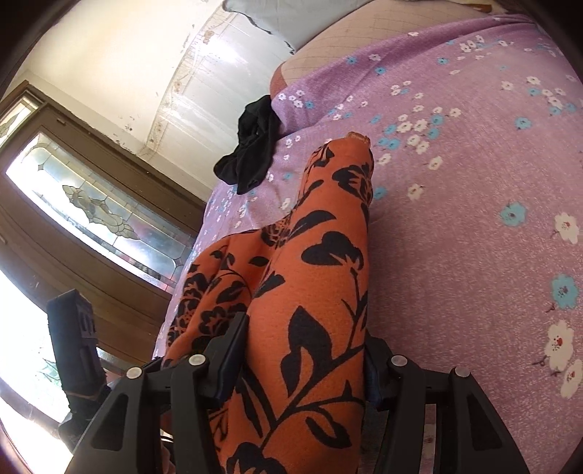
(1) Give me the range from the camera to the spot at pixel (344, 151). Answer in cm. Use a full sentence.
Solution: The spot at pixel (344, 151) appears at a camera distance of 15.1 centimeters.
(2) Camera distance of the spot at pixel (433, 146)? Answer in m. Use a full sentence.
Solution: The spot at pixel (433, 146) appears at a camera distance of 0.191 meters.
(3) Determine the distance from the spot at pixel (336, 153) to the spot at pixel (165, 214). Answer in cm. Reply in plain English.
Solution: Straight-line distance, the spot at pixel (336, 153) to the spot at pixel (165, 214): 121.4 centimeters.
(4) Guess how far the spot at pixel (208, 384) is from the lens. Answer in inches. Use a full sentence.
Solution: The spot at pixel (208, 384) has a depth from the camera of 2.5 inches.
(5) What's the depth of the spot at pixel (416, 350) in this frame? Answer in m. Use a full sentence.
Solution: The distance from the camera to the spot at pixel (416, 350) is 0.118 meters.
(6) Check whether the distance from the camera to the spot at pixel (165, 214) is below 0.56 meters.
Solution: no
